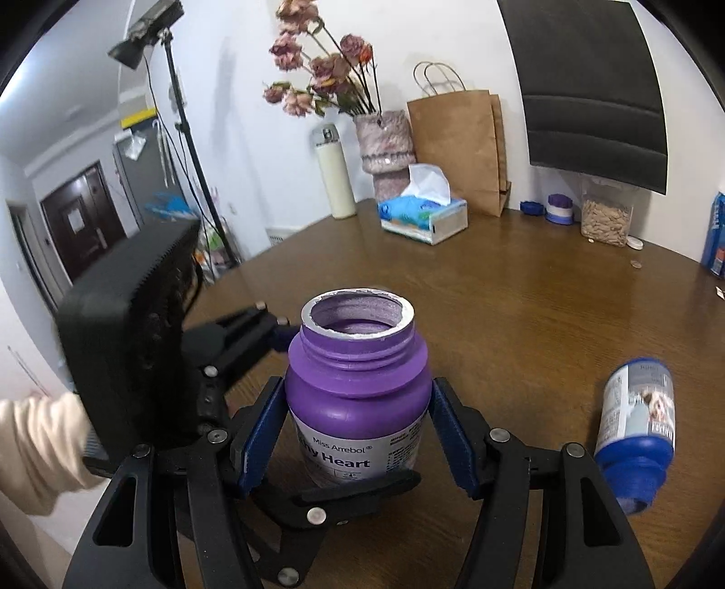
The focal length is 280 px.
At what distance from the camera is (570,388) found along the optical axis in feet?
0.577

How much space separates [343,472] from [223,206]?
6.243 feet

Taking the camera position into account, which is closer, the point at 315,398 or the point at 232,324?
the point at 315,398

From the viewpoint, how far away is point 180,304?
106 mm

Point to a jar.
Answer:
(605, 218)

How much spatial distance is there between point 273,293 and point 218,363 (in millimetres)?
294

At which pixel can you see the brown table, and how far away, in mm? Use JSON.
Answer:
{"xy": [521, 308], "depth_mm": 269}

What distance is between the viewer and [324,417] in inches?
3.55

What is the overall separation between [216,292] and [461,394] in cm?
44.8

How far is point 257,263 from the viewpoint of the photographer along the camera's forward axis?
536 mm

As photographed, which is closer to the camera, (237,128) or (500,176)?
(500,176)

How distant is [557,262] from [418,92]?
1.592 ft

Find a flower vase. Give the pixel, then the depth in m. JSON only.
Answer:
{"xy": [385, 150], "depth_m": 0.541}

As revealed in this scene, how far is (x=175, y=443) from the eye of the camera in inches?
3.46

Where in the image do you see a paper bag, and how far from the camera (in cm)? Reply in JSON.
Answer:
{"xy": [458, 145], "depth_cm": 47.1}

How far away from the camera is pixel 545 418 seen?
0.542 ft

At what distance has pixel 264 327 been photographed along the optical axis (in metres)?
0.168

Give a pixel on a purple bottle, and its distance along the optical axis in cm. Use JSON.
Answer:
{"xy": [358, 399], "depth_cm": 8.9}

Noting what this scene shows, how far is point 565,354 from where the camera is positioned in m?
0.204

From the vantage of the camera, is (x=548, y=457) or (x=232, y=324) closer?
(x=548, y=457)

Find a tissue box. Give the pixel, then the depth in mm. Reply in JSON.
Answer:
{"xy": [422, 218], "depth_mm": 415}

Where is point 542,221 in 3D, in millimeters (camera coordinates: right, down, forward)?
(361, -168, 439)

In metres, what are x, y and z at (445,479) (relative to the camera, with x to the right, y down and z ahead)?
(0.058, 0.115, 0.155)
